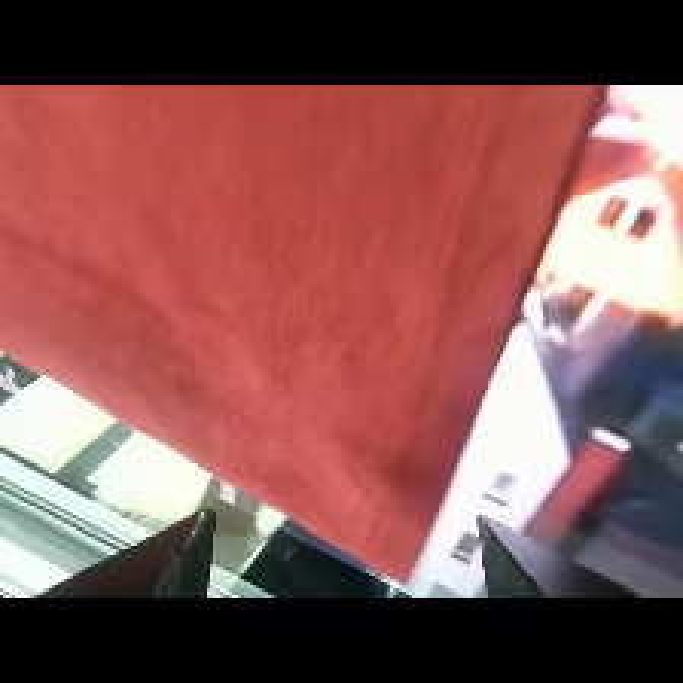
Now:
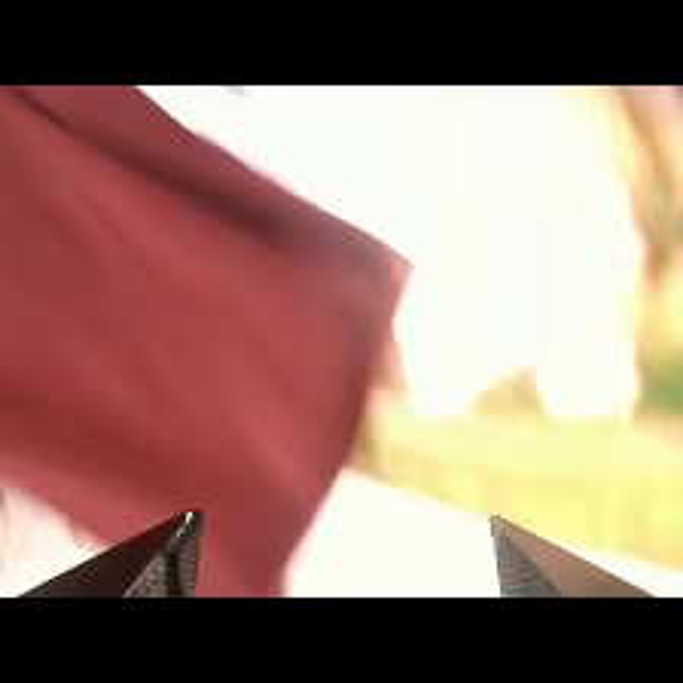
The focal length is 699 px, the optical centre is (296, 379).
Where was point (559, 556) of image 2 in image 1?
on the gripper
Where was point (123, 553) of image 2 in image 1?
on the gripper
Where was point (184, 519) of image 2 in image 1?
on the gripper
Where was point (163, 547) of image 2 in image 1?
on the gripper
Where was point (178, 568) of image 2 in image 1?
on the gripper
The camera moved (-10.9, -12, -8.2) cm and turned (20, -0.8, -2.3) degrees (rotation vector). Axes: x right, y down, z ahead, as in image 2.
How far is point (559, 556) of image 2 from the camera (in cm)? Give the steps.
Match in image 1: it moves with the camera, so can't triangulate
Estimated depth ≈ 15.8 cm
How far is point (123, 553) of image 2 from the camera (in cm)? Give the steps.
Match in image 1: it moves with the camera, so can't triangulate
Estimated depth ≈ 15.7 cm
